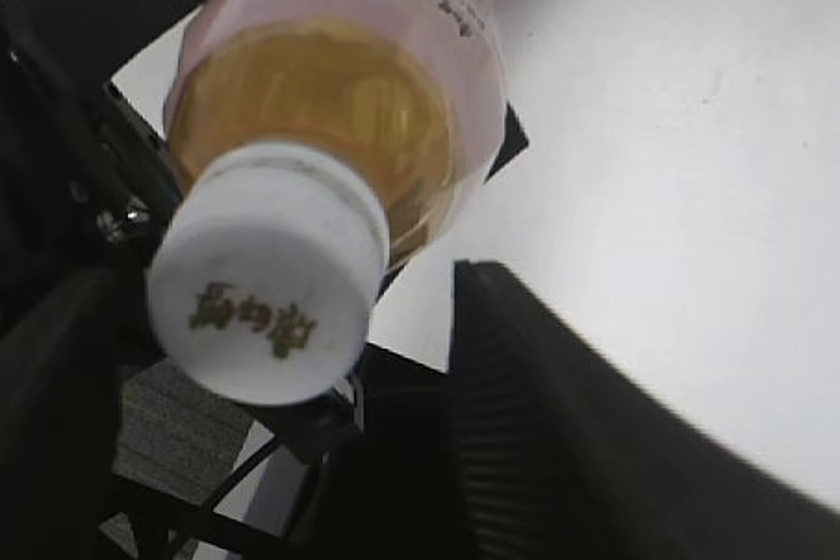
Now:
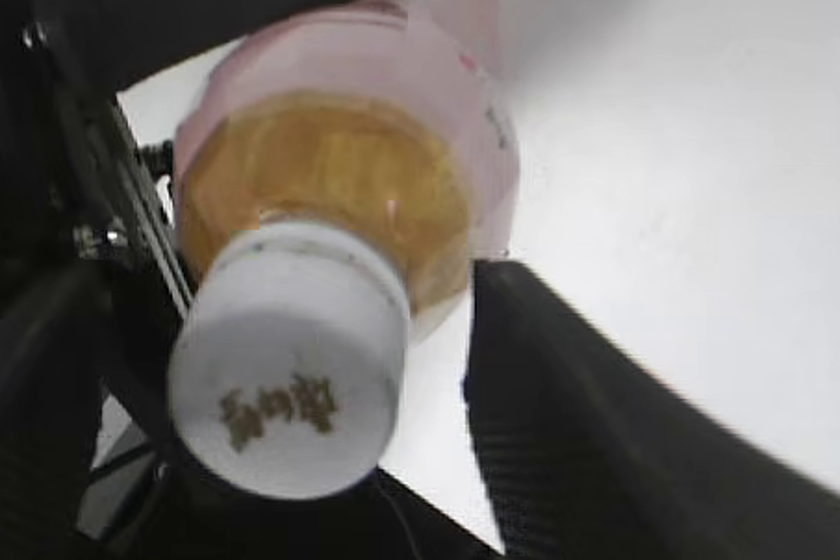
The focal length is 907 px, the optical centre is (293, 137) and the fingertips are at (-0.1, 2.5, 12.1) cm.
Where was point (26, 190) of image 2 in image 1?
[46, 192]
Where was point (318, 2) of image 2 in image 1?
out of view
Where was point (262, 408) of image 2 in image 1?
[233, 316]
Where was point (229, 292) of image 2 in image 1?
[191, 216]
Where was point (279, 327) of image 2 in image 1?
[235, 238]
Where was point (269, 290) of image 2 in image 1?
[225, 206]
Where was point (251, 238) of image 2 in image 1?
[215, 167]
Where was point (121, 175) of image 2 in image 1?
[142, 163]
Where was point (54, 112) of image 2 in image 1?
[48, 114]
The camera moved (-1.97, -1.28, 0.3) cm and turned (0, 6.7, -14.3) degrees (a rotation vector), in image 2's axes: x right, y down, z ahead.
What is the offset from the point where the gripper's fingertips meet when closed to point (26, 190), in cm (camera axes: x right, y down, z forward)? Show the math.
Match in image 1: (46, 192)
Lens distortion: small
Corrected for the turn = (46, 192) rotated by (0, -6.7, 14.3) degrees = (-77, 115)
Disparity in x = -77 - 26 = -103 px
Pixels from centre = -77 - 293 = -370 px
Depth = (focal length · move right - pixels from centre · move ahead) / disparity = (907 · (-1.97) - (-370) · 0.3) / (-103) = (-1786.79 - (-111)) / (-103) = -1675.79 / (-103) = 16.3 cm
Right of the camera = (x - centre x) · depth / focal length = (26 - 293) · 16.3 / 907 = -4.8 cm
Down from the camera = (y - centre y) · depth / focal length = (190 - 137) · 16.3 / 907 = 1.0 cm
From the fingertips = (right, down, depth) - fingertips = (-4.8, 1.0, 16.3) - (-0.1, 2.5, 12.1) = (-4.7, -1.5, 4.2) cm
Between the fingers? no
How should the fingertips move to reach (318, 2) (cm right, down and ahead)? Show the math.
Match in image 1: out of view, so can't triangulate
Depth ≈ 16.4 cm
Right of the camera = (x - centre x) · depth / focal length = (318 - 293) · 16.4 / 907 = 0.5 cm
Down from the camera = (y - centre y) · depth / focal length = (2 - 137) · 16.4 / 907 = -2.4 cm
From the fingertips = (right, down, depth) - fingertips = (0.5, -2.4, 16.4) - (-0.1, 2.5, 12.1) = (0.6, -4.9, 4.3) cm
Between the fingers? no
